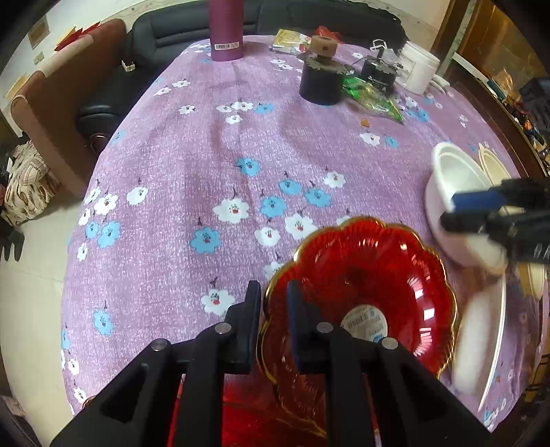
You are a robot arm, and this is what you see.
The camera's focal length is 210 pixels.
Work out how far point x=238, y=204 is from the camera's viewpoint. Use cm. 16.8 cm.
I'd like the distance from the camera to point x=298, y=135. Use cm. 20.6 cm.
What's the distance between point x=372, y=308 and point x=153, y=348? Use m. 0.144 m.
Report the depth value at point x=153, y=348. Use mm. 64 mm.
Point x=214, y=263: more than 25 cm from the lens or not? No.
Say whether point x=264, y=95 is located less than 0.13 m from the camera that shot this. No.
